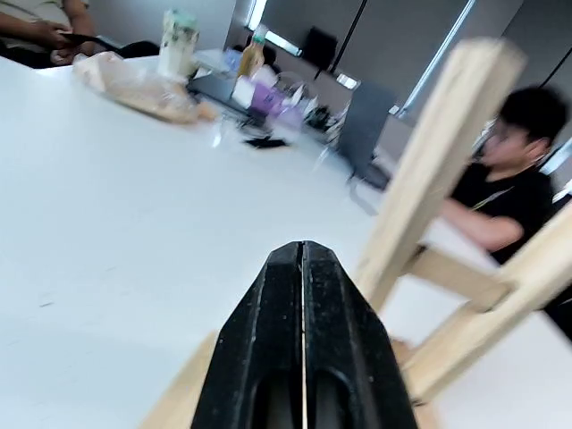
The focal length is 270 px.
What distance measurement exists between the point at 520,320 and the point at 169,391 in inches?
10.19

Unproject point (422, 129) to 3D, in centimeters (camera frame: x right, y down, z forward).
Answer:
(6.9, -5.5, 14.6)

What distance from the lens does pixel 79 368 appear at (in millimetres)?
165

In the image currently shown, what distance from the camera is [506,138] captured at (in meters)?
0.879

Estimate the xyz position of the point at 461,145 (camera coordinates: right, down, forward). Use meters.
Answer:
(0.082, -0.043, 0.134)

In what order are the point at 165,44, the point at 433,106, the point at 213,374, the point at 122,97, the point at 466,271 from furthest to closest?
the point at 165,44 > the point at 122,97 > the point at 466,271 > the point at 433,106 > the point at 213,374

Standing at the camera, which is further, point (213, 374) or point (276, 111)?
point (276, 111)

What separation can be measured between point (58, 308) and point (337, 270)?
0.691 ft

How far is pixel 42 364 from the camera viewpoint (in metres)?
0.157

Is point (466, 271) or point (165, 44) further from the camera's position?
point (165, 44)

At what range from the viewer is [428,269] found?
18.3 centimetres

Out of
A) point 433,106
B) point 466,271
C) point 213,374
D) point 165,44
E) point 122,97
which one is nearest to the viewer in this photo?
point 213,374

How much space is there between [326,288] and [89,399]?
0.176 meters

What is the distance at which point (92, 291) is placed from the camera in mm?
205

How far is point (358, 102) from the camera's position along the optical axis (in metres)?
0.851

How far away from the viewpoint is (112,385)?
16.6cm

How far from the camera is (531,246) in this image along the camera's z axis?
0.686 feet

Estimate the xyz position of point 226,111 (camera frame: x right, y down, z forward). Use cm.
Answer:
(-19.2, -34.1, 76.4)

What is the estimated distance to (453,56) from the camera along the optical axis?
0.442 feet

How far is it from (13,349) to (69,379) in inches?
1.44

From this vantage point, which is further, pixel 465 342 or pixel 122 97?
pixel 122 97

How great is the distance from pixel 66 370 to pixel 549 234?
33.9 cm

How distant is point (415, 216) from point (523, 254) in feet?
0.429
